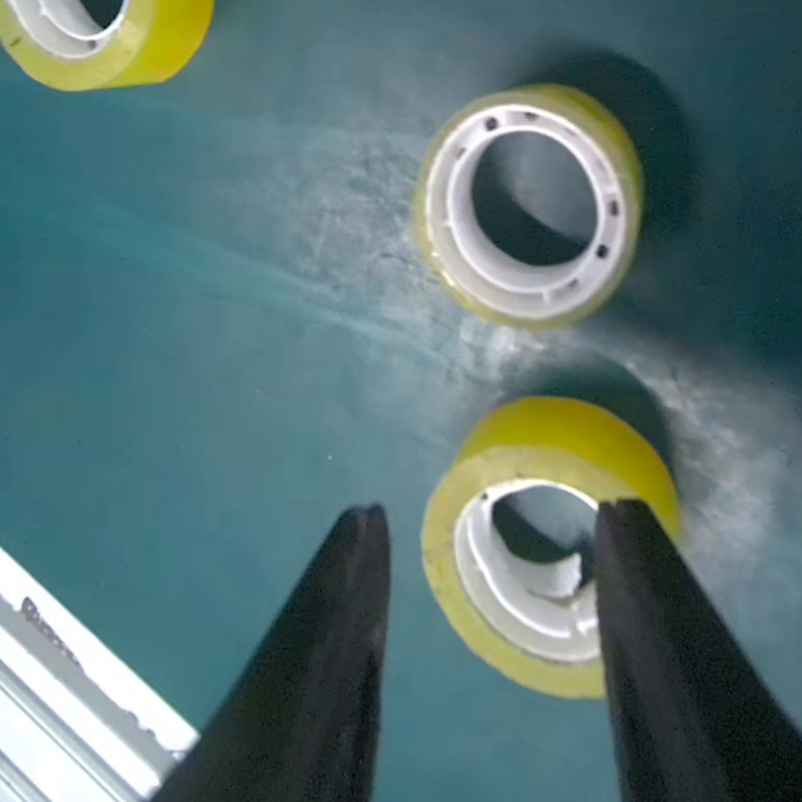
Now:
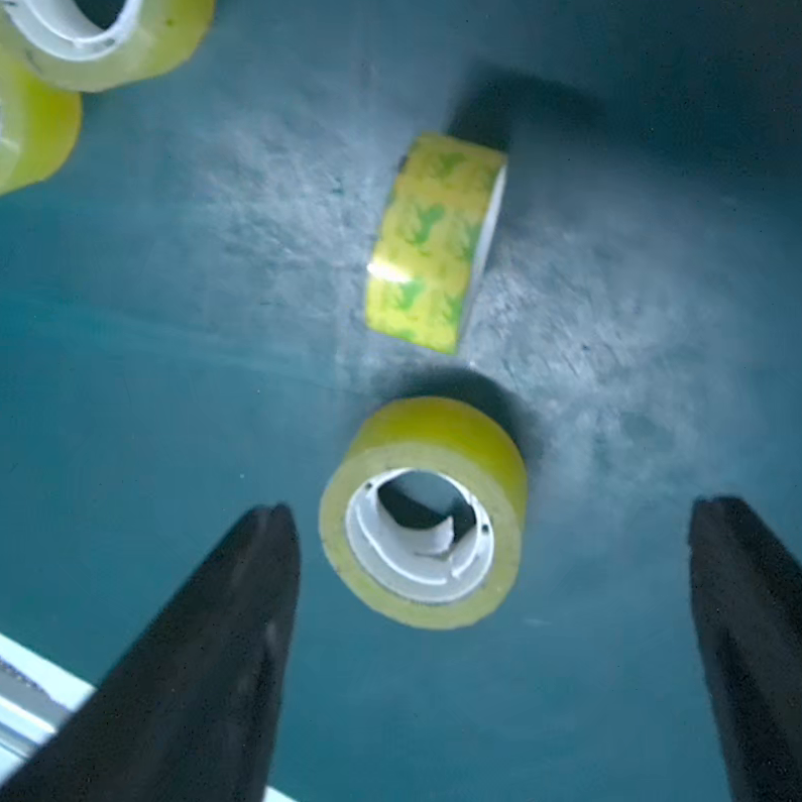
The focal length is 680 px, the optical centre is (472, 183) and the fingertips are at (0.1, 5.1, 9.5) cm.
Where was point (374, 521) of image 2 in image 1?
[486, 541]
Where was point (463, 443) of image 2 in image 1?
[610, 462]
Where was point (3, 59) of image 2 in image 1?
out of view
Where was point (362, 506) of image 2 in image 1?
[474, 521]
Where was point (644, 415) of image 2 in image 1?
out of view
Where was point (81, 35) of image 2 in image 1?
out of view
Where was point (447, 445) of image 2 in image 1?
[590, 460]
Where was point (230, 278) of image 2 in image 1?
[351, 220]
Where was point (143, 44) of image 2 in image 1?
out of view
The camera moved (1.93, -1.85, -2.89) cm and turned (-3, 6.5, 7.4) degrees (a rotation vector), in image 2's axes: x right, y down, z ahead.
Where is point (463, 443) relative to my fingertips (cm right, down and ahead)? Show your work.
Same point in image 1: (610, 462)
Lens distortion: small
Without the rotation = (610, 462) rotated by (3, -6.5, -7.4) degrees = (561, 402)
Disparity in x = 561 - 463 = 98 px
Pixels from centre = 561 - 472 = 89 px
Depth = (focal length * move right - pixels from centre * move ahead) / disparity = (680 * 1.93 - 89 * (-2.89)) / 98 = (1312.4 - (-257.21)) / 98 = 1569.61 / 98 = 16.0 cm
Right of the camera ≈ -0.2 cm
Down from the camera ≈ 5.7 cm
From the fingertips = (right, down, depth) - fingertips = (-0.2, 5.7, 16.0) - (0.1, 5.1, 9.5) = (-0.3, 0.6, 6.5) cm
Between the fingers? no
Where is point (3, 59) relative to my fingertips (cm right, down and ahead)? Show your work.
Same point in image 1: out of view, so can't triangulate
Depth by eye ≈ 15.2 cm
Right of the camera ≈ -10.5 cm
Down from the camera ≈ -2.6 cm
From the fingertips = (right, down, depth) - fingertips = (-10.5, -2.6, 15.2) - (0.1, 5.1, 9.5) = (-10.6, -7.7, 5.7) cm
Between the fingers? no
